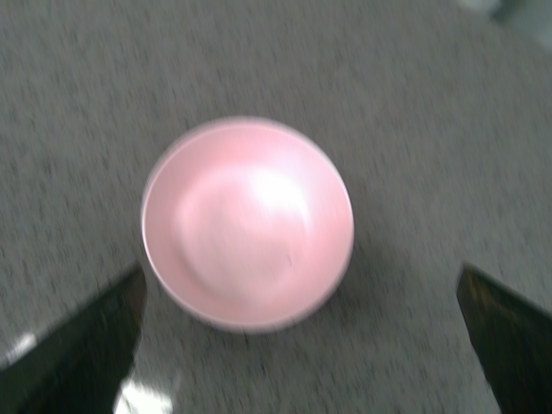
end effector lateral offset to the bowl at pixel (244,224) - 2.1 centimeters to the left.
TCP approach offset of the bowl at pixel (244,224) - 13.6 centimeters.
